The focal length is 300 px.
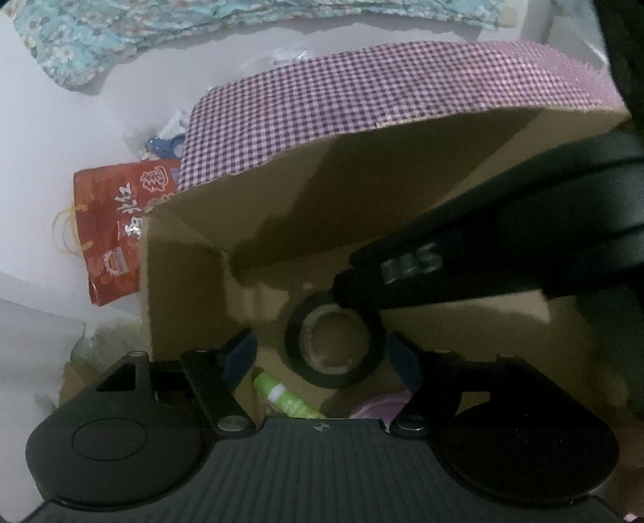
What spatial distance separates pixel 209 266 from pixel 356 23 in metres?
0.769

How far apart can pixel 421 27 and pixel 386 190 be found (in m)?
0.780

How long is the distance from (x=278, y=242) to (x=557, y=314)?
0.215 m

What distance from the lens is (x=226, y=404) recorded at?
0.228ft

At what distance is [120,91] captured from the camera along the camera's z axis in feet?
2.023

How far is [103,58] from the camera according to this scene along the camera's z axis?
48.2 centimetres

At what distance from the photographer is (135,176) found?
58.3 centimetres

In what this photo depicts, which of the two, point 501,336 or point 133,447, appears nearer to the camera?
point 133,447

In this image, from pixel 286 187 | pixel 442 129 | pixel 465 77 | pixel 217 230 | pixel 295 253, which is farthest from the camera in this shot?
pixel 465 77

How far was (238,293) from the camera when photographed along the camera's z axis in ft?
0.669

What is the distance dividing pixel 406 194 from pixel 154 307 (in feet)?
0.493

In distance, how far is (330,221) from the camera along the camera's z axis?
0.614ft

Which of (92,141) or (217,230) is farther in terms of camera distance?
(92,141)

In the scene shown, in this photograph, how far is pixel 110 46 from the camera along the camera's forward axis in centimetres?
46.5

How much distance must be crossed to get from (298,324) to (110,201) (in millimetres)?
563

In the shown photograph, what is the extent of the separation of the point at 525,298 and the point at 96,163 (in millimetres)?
919

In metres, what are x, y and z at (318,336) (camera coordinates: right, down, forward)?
(-0.003, 0.048, 0.198)

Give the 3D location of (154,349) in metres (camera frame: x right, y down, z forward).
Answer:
(-0.069, 0.035, 0.108)

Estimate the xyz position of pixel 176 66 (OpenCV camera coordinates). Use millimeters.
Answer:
(-392, -529, 617)

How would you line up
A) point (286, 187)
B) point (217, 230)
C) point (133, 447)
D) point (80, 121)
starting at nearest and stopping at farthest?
point (133, 447) → point (286, 187) → point (217, 230) → point (80, 121)

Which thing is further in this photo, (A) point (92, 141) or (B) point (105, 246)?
(A) point (92, 141)

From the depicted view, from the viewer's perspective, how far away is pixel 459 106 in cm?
24.5

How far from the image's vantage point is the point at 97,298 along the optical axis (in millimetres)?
461
